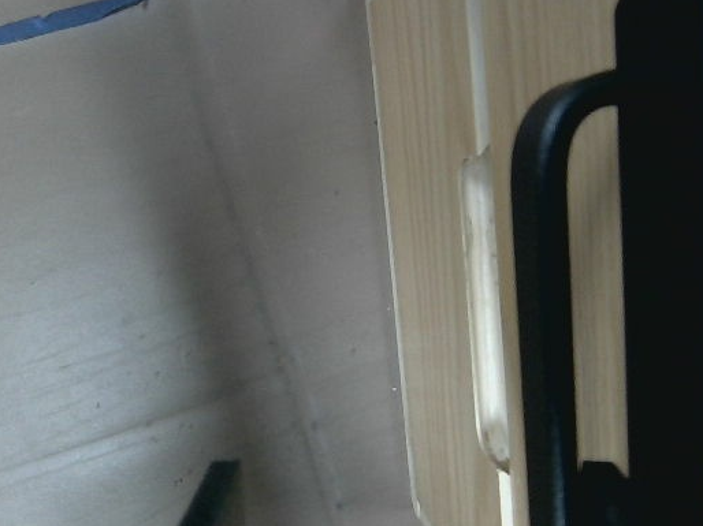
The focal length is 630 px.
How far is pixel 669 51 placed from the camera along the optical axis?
0.449ft

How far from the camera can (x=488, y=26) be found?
223 millimetres

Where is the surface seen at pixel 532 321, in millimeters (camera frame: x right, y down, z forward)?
(40, 13, 142)

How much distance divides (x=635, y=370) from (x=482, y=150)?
117 mm

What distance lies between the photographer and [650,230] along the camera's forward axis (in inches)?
5.60

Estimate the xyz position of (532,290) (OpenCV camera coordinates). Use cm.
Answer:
(4.0, 0.6, 14.0)

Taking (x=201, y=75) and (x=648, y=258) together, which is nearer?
(x=648, y=258)

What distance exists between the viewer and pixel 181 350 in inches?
14.90

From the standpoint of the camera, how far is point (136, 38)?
1.147 ft

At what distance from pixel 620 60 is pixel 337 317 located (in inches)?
10.59

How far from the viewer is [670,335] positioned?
0.141 meters

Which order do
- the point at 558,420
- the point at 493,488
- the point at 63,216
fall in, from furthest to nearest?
the point at 63,216 → the point at 493,488 → the point at 558,420

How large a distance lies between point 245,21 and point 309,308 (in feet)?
0.555

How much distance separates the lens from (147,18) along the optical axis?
349 mm

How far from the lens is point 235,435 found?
392 millimetres

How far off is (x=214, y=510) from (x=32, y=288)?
0.933ft

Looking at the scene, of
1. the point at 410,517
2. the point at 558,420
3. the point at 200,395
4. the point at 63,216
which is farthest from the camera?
the point at 410,517

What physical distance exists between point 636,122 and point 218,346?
291mm

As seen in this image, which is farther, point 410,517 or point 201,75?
point 410,517

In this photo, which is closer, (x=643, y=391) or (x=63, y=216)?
(x=643, y=391)

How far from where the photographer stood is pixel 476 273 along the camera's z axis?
25.9 cm

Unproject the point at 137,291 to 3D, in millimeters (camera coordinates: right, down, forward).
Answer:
(-125, 17, 369)

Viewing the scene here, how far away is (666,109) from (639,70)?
0.44 inches
